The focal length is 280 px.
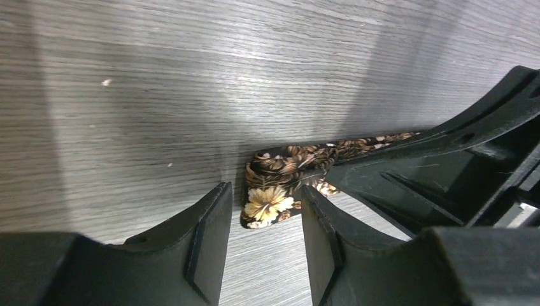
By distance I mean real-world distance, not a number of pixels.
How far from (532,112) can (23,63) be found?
19.2 centimetres

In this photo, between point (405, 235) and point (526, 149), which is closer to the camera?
point (526, 149)

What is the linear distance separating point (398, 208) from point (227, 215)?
104 mm

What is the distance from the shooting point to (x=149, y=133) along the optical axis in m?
0.121

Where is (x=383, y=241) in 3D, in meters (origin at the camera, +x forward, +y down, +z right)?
(0.070, 0.022, 0.029)

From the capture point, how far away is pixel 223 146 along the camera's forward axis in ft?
0.469

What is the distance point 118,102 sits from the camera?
0.109 metres

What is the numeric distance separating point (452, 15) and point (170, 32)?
191 millimetres

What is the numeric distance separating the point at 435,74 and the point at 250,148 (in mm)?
161

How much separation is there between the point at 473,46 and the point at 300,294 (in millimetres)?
258

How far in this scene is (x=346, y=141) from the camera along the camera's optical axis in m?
0.186

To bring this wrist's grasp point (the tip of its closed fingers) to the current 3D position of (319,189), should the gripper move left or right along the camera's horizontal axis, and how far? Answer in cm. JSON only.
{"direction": "right", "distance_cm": 3.4}

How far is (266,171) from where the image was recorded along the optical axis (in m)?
0.153

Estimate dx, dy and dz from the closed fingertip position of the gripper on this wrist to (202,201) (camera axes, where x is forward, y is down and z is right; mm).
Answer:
(-39, 1, -25)

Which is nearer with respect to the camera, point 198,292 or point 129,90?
point 198,292

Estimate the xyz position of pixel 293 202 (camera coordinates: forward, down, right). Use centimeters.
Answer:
(16.5, 2.8, 1.4)

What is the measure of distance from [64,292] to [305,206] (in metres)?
0.102

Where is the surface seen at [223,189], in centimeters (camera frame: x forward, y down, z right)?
(12.9, 1.6, -2.2)

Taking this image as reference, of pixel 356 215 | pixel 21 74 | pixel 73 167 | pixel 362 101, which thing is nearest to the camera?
pixel 21 74

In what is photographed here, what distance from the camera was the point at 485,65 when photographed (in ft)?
0.795

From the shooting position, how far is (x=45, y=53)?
3.60 inches

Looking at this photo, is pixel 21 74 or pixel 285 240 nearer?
pixel 21 74

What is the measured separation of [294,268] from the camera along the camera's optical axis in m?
0.232

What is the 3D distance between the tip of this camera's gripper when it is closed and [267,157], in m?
0.017

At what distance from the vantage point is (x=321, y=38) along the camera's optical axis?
14.4 centimetres

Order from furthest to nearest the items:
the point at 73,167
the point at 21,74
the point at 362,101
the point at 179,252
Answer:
1. the point at 362,101
2. the point at 73,167
3. the point at 21,74
4. the point at 179,252

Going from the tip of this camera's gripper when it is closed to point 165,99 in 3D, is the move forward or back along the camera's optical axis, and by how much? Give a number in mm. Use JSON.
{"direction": "back", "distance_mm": 32}
